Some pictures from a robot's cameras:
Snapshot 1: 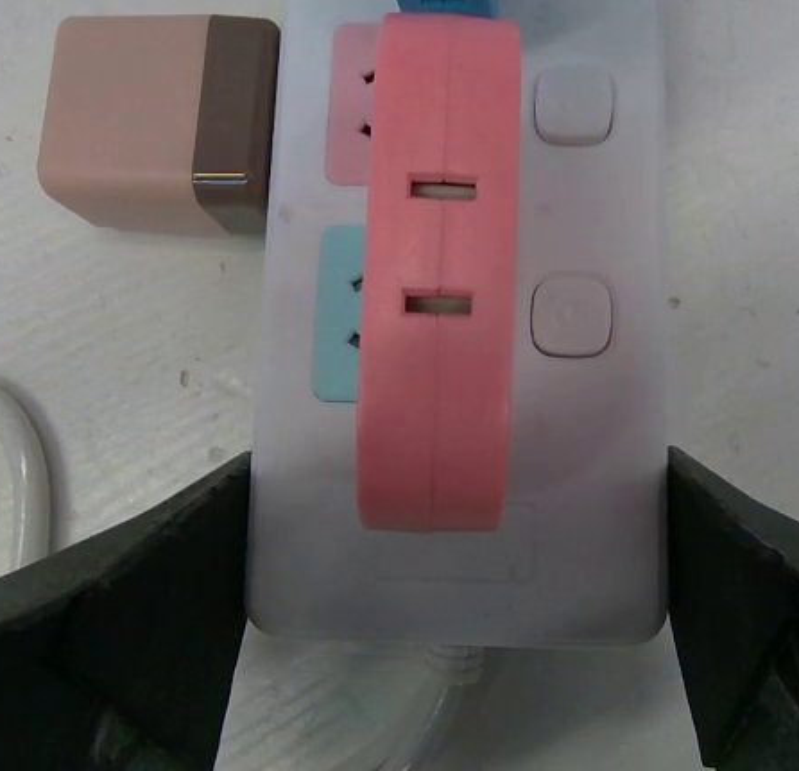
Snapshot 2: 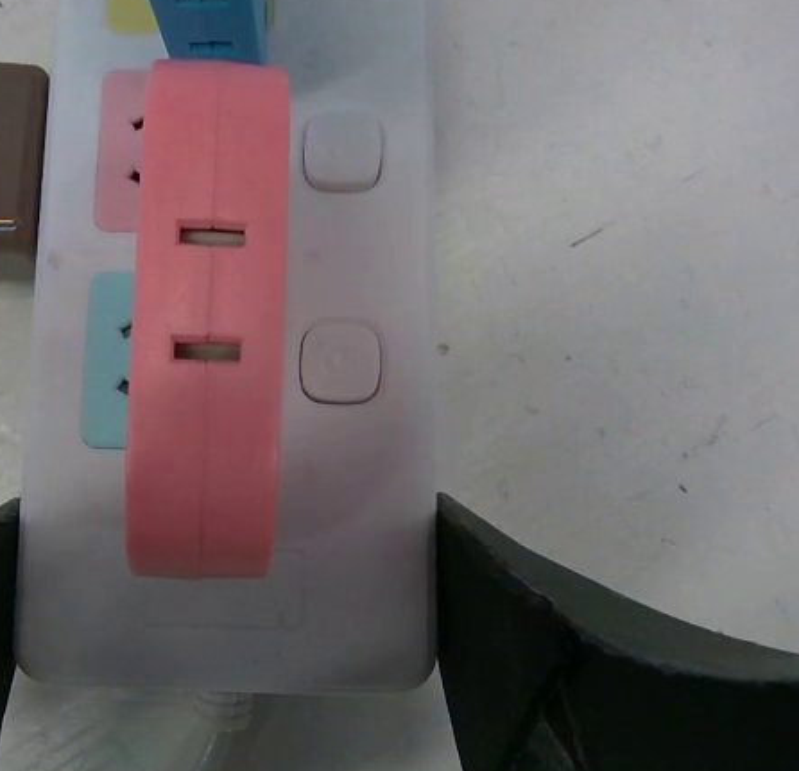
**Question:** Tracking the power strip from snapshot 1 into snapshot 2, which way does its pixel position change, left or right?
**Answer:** left

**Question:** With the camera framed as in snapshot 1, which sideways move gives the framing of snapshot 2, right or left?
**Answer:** right

